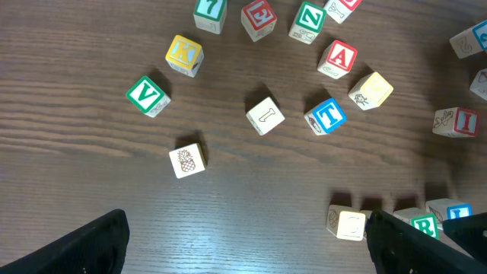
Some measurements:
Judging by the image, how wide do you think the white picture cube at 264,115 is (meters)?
about 0.032 meters

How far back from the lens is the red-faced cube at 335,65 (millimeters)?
about 277 millimeters

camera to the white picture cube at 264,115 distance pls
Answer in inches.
about 10.5 inches

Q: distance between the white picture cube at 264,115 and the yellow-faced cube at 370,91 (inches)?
about 5.0 inches

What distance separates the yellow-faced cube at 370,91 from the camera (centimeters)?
about 28.0 centimeters

